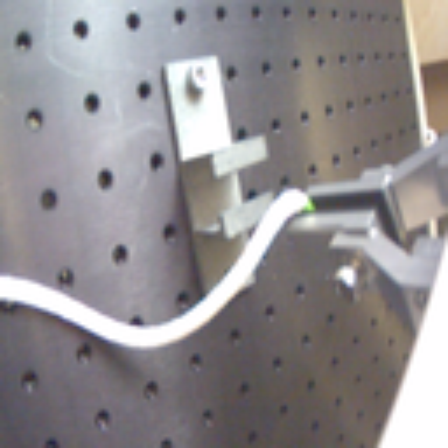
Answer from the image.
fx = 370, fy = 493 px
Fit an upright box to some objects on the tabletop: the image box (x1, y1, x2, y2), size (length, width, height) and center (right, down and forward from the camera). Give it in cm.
- silver metal bracket: [164, 56, 273, 294]; [7.7, 2.9, 2.8]; [-0.1, -1.8, 15.7] cm

